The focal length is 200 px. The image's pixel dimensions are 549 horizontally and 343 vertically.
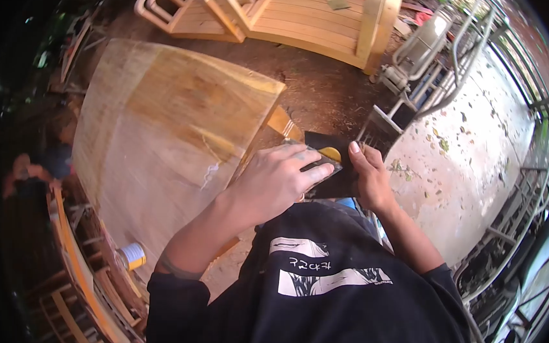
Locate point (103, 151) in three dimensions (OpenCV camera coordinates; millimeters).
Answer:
(-869, -117, 727)

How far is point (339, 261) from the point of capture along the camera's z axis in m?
0.277

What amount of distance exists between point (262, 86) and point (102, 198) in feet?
3.145

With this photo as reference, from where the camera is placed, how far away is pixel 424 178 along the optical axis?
0.780 metres

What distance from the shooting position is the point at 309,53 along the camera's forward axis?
46.13 inches

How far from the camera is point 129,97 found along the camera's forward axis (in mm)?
670

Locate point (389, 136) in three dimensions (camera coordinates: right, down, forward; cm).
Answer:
(64.8, -20.5, 97.5)

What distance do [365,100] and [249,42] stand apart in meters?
0.954

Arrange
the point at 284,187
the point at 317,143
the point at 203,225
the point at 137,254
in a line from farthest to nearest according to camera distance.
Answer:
the point at 137,254 > the point at 317,143 > the point at 203,225 > the point at 284,187

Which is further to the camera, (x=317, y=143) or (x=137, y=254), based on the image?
(x=137, y=254)

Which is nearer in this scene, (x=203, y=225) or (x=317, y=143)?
(x=203, y=225)

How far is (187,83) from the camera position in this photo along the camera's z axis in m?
0.583

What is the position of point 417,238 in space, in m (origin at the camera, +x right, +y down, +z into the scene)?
(0.234, 0.105, 0.247)

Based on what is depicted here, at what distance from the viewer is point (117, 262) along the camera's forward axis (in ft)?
1.758

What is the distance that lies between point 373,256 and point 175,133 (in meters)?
0.646

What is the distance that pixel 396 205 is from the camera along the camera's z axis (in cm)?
25.2

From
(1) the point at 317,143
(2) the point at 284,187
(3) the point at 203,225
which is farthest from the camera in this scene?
(1) the point at 317,143

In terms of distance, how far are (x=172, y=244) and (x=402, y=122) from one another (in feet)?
4.867

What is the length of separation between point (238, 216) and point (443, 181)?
3.441ft

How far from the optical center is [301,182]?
216mm

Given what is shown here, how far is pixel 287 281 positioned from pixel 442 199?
100.2 centimetres

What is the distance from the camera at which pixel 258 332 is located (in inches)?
6.01

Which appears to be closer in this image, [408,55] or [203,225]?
[203,225]
